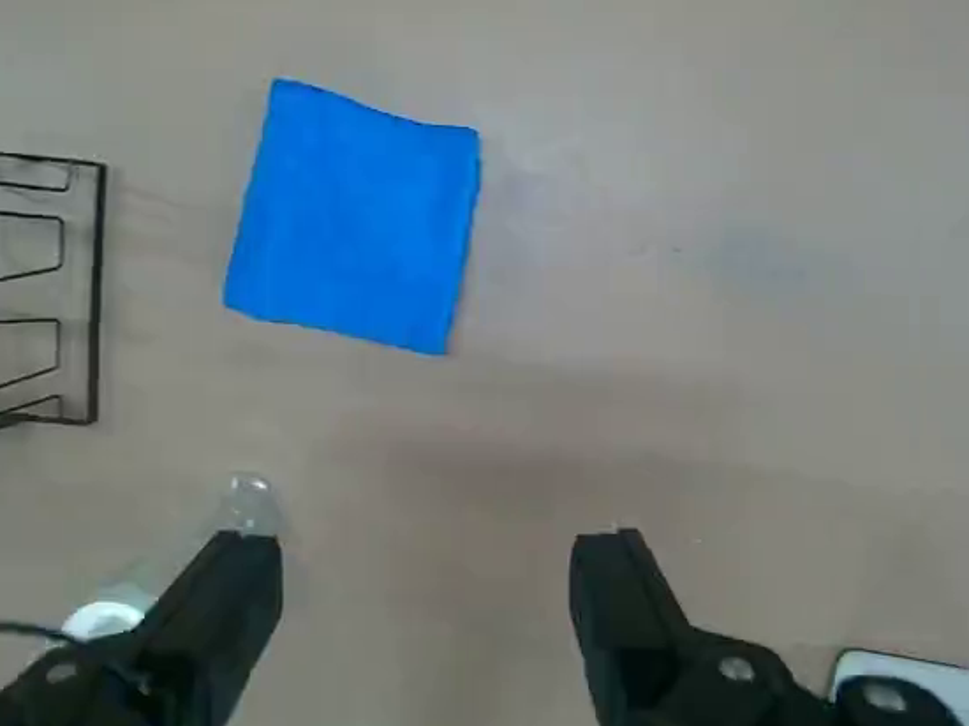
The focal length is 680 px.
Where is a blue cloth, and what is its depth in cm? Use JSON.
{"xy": [360, 194], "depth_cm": 54.2}
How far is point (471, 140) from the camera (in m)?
0.544
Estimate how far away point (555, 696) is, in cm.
61.8
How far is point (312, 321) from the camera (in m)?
0.554
